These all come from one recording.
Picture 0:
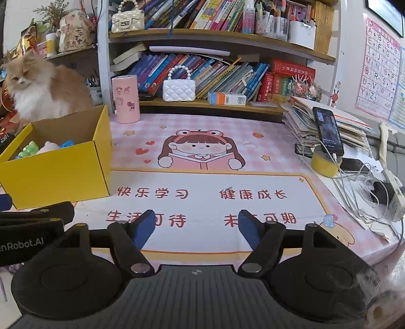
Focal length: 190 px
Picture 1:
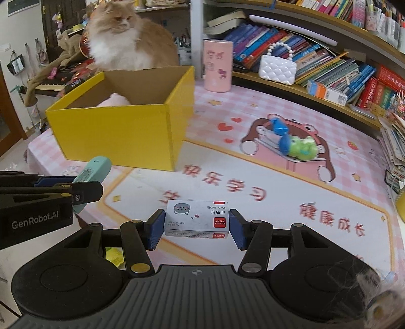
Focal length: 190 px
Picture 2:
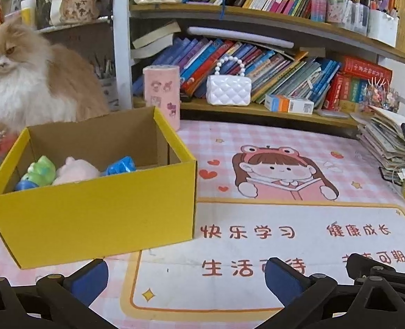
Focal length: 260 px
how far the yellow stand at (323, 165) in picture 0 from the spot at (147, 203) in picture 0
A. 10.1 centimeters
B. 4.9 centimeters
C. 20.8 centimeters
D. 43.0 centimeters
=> D. 43.0 centimeters
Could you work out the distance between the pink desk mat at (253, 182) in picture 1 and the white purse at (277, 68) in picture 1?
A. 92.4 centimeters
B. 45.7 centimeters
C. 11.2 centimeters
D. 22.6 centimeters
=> B. 45.7 centimeters
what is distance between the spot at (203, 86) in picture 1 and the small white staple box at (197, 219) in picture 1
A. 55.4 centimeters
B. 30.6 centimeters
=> A. 55.4 centimeters
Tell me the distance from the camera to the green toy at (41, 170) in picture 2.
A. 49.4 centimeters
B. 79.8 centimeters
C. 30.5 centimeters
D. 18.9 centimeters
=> C. 30.5 centimeters
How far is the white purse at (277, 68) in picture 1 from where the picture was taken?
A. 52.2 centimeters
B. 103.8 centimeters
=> A. 52.2 centimeters
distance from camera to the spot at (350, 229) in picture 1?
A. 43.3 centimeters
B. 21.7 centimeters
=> B. 21.7 centimeters
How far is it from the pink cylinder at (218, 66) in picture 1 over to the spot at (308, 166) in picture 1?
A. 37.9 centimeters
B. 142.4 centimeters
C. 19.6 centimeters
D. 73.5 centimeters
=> A. 37.9 centimeters
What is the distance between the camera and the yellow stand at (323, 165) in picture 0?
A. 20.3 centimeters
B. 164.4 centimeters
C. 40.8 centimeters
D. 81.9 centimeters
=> C. 40.8 centimeters
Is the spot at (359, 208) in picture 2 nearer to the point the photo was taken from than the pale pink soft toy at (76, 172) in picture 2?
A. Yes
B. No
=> B. No
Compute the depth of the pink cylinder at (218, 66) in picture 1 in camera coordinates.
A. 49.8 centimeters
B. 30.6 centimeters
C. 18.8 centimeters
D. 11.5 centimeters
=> A. 49.8 centimeters
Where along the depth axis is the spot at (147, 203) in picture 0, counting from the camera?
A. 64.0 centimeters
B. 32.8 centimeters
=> B. 32.8 centimeters
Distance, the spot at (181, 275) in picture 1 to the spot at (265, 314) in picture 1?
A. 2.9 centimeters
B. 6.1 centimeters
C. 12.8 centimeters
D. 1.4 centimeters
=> A. 2.9 centimeters
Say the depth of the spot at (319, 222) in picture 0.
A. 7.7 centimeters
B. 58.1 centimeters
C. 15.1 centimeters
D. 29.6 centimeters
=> D. 29.6 centimeters
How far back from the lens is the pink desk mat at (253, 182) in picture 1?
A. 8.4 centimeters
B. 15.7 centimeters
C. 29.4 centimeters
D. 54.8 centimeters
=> C. 29.4 centimeters
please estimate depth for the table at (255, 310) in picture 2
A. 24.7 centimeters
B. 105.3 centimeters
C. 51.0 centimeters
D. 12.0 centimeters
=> A. 24.7 centimeters
